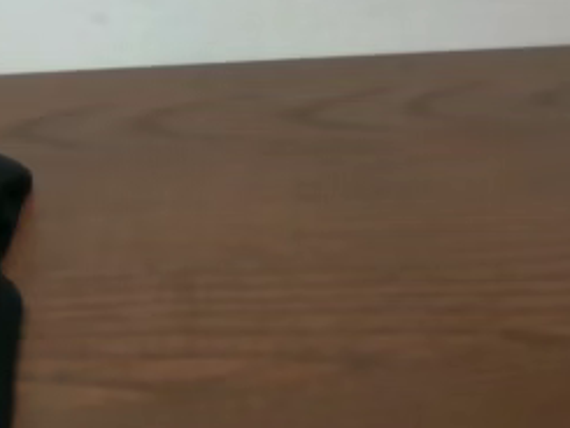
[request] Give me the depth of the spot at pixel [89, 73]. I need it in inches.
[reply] 23.1 in
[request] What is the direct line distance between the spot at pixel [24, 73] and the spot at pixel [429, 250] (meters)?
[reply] 0.351 m
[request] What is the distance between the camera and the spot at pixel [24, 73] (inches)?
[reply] 22.8 in
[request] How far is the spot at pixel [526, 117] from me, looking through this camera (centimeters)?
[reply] 56.6 cm
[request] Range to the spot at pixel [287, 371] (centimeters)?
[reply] 33.8 cm
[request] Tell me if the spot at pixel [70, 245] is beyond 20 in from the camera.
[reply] no
